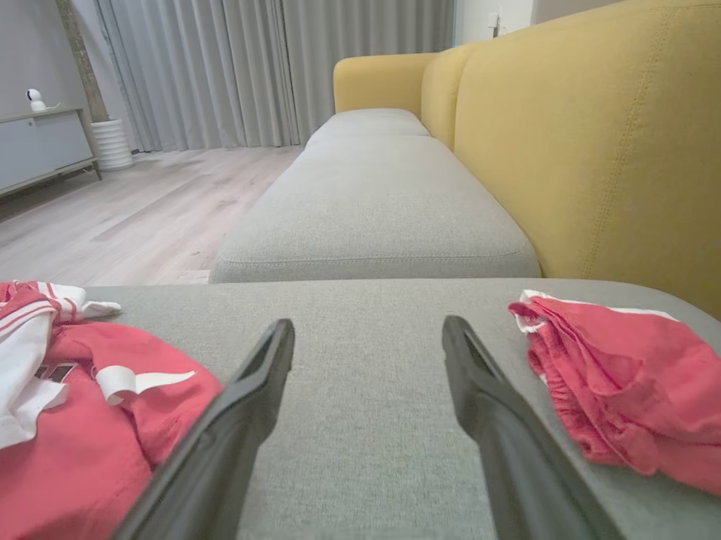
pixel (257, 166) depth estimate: 2.83 m
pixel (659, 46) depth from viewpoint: 0.43 m
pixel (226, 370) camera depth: 0.28 m
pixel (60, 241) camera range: 1.66 m
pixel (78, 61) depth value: 2.79 m
